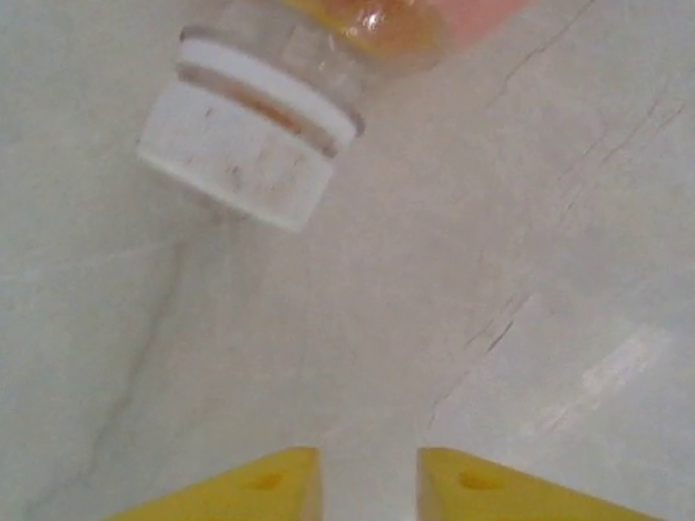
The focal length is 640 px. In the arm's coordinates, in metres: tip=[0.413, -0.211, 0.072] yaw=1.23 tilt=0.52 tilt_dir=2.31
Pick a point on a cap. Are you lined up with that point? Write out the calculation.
Cap: pixel (244, 147)
Going straight down, the gripper lands at: (310, 399)
Offset right in the image ≈ -0.017 m
Offset up in the image ≈ 0.048 m
Image right, in the arm's axes = (cos(yaw), sin(yaw)) = (cos(1.23), sin(1.23)) = (0.334, 0.942)
Image up, in the arm's axes = (-sin(yaw), cos(yaw)) = (-0.942, 0.334)
Move = offset right × image right + offset up × image up = -0.017 × (0.334, 0.942) + 0.048 × (-0.942, 0.334) = (-0.051, 0.000) m
New position = tip + move = (0.413, -0.211) + (-0.051, 0.000) = (0.362, -0.211) m
Length of the move = √((-0.051)² + 0.000²) = 0.051 m
Lined up (within 0.02 m)? 0.051 ≥ 0.02, so no
